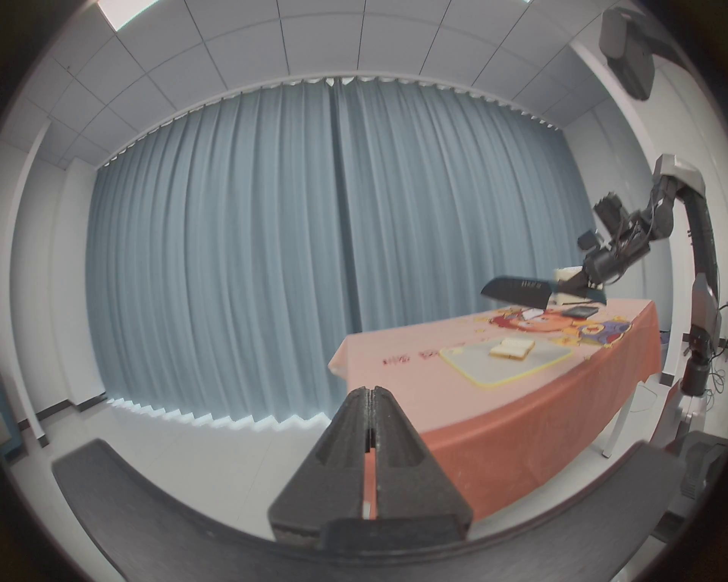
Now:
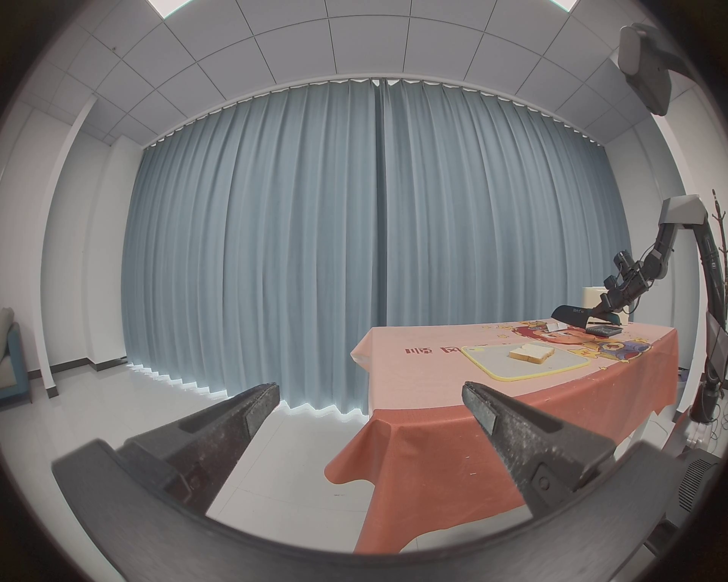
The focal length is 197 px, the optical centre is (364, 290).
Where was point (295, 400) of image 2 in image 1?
[282, 414]
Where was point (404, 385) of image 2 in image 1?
hidden
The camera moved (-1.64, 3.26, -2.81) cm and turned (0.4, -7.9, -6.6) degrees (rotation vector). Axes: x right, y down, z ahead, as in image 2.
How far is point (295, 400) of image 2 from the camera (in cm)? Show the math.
Match in image 1: (282, 414)
Lens distortion: too large to triangulate
Estimated depth ~ 122.6 cm
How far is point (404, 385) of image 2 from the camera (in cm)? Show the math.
Match in image 1: hidden, so can't triangulate
Estimated depth ~ 29.6 cm
